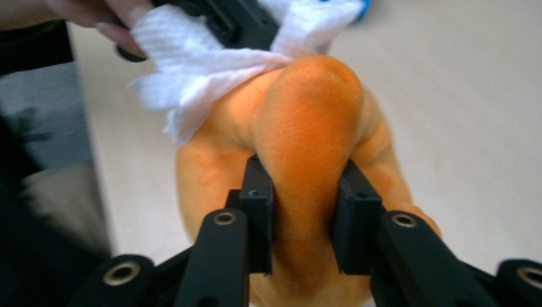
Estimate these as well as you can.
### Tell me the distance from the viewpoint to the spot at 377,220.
2.9 inches.

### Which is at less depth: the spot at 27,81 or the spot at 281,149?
The spot at 281,149.

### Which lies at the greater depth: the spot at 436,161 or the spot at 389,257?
The spot at 436,161.

